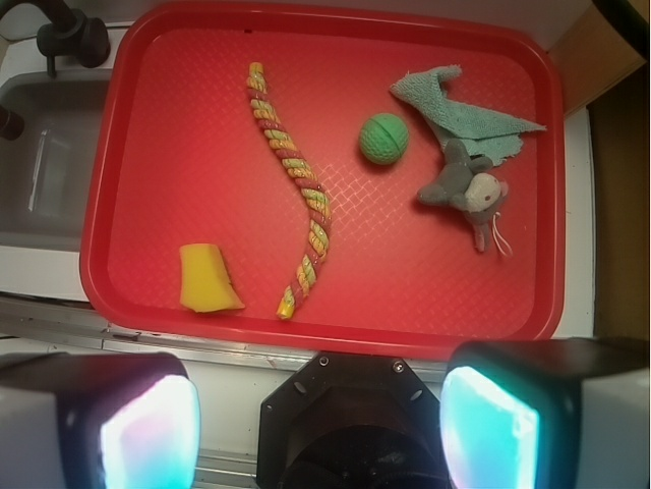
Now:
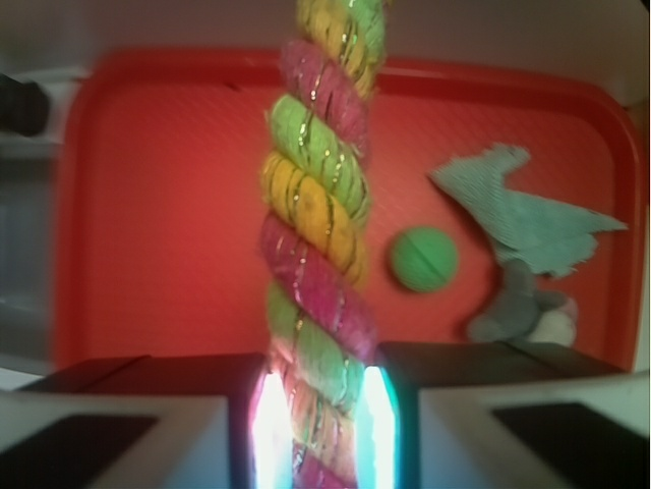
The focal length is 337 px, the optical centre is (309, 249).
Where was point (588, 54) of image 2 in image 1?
[499, 1]
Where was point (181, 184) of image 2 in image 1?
[206, 95]
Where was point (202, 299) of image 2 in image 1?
[216, 177]
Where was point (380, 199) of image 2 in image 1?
[353, 106]
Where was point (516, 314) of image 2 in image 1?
[455, 178]
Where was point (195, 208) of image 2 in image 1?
[215, 111]
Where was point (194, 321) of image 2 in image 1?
[209, 195]
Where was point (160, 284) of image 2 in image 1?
[184, 167]
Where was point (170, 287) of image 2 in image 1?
[192, 169]
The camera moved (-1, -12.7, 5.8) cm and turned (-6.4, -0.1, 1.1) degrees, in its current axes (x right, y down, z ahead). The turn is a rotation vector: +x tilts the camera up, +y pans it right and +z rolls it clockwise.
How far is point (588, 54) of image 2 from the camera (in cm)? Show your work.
In image 1: (499, 1)
Lens distortion: too large to triangulate
Depth ≈ 18.2 cm
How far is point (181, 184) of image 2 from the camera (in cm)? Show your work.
In image 1: (206, 95)
Lens distortion: small
Corrected for the turn = (206, 95) rotated by (6.4, 0.1, -1.1) degrees = (197, 49)
Disparity in y = 49 - 184 = -135 px
Pixels from centre = 49 - 249 = -200 px
Depth = (focal length * move down - pixels from centre * move ahead) / disparity = (337 * (-12.7) - (-200) * 5.8) / (-135) = (-4279.9 - (-1160)) / (-135) = -3119.9 / (-135) = 23.1 cm
